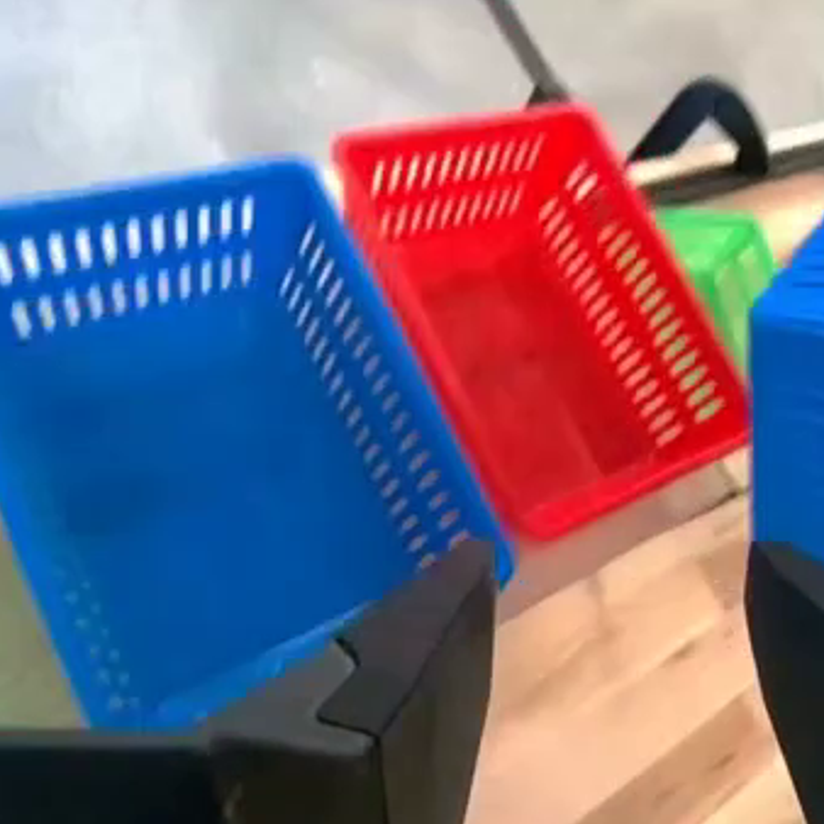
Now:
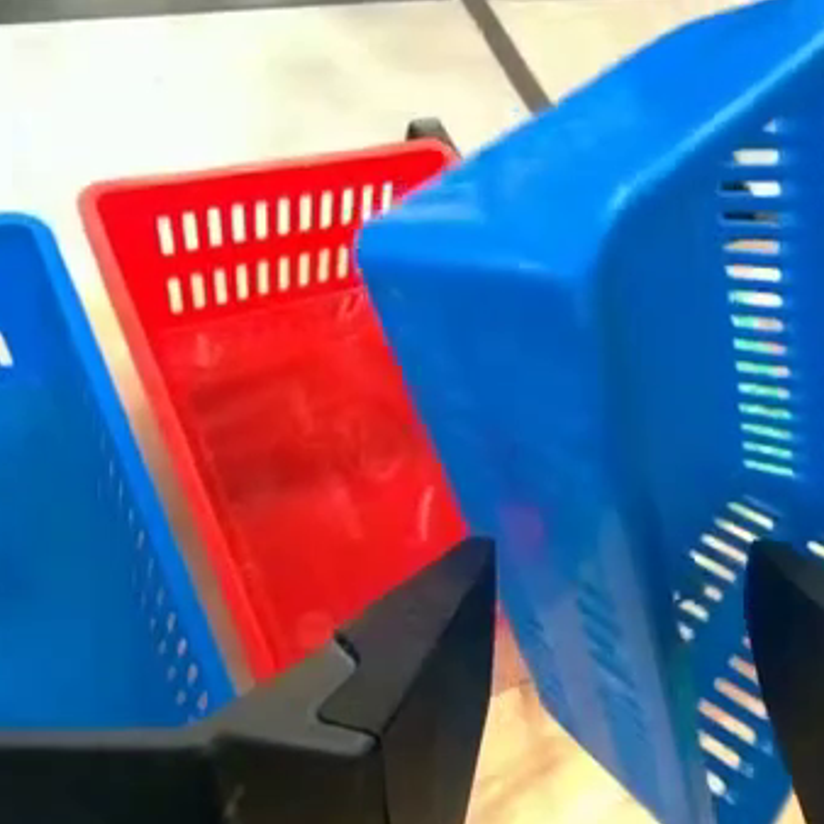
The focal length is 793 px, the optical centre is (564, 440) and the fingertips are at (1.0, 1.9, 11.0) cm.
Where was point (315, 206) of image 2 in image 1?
[482, 159]
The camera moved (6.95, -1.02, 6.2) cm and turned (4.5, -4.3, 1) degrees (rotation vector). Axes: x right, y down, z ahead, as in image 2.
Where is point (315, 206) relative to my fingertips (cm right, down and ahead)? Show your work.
In image 1: (482, 159)
Lens distortion: small
With the camera's turn undone = (482, 159) rotated by (-4.5, 4.3, -1) degrees = (539, 229)
Parallax in x = 539 − 315 = 224 px
Pixels from centre = 539 − 564 = -25 px
Depth = (focal length × move right − pixels from centre × move ahead) / parallax = (793 × 6.95 − (-25) × 6.2) / 224 = (5511.35 − (-155)) / 224 = 5666.35 / 224 = 25.3 cm
Right of the camera = (x − centre x) × depth / focal length = (315 − 564) × 25.3 / 793 = -7.9 cm
Down from the camera = (y − centre y) × depth / focal length = (206 − 440) × 25.3 / 793 = -7.5 cm
From the fingertips = (right, down, depth) − fingertips = (-7.9, -7.5, 25.3) − (1.0, 1.9, 11.0) = (-8.9, -9.4, 14.3) cm
If I closed now, would that point be between the fingertips? no
